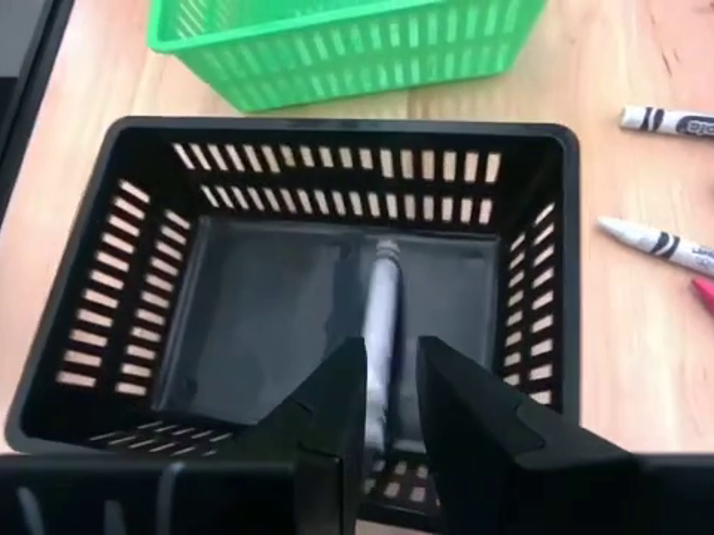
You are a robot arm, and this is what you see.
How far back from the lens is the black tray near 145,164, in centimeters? About 17.5 cm from the camera.
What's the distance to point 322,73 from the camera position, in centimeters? 19.7 cm.
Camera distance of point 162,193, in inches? 7.3 in or so.
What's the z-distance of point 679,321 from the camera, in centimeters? Somewhere near 16.5 cm.
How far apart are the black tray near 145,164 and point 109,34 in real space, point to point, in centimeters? The distance is about 13.6 cm.
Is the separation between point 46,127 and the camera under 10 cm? Nope
